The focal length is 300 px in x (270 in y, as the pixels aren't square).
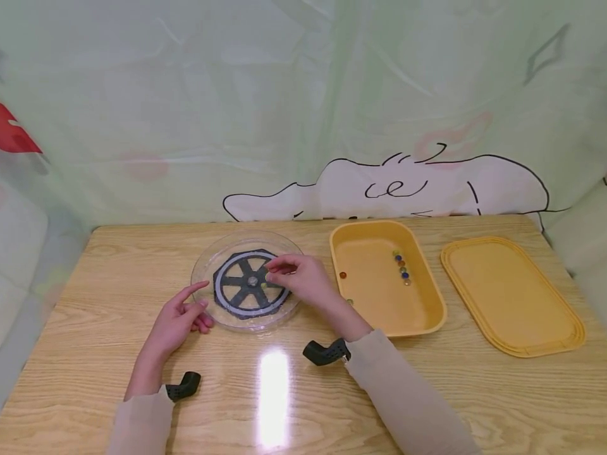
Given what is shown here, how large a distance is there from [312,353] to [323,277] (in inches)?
4.66

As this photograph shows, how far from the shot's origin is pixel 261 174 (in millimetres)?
562

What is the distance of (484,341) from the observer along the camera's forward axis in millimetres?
536

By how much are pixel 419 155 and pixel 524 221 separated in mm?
380

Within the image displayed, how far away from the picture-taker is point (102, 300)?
0.576 meters

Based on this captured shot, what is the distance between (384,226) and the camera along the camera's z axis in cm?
62.7

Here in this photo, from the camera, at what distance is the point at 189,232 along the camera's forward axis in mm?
684

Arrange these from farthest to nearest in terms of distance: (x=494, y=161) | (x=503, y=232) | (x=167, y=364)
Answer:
(x=503, y=232) > (x=494, y=161) > (x=167, y=364)

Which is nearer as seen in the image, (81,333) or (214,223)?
(81,333)

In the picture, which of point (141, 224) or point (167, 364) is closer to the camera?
point (167, 364)

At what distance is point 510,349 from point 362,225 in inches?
13.26

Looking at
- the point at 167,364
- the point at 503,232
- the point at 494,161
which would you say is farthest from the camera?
the point at 503,232

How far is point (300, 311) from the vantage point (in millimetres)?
563

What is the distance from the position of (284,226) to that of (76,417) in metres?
0.523

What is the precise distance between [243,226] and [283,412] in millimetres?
406

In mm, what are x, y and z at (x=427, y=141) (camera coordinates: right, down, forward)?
(191, -148, 482)

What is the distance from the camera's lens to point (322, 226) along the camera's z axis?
0.702 meters

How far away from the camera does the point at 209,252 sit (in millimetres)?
612

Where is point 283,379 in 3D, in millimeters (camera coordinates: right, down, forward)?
(-34, 275, 492)

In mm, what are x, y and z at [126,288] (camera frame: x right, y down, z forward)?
(-365, 139, 596)

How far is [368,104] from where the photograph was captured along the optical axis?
1.447 ft

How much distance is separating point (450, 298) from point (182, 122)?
573 mm

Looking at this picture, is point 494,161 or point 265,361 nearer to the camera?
point 265,361
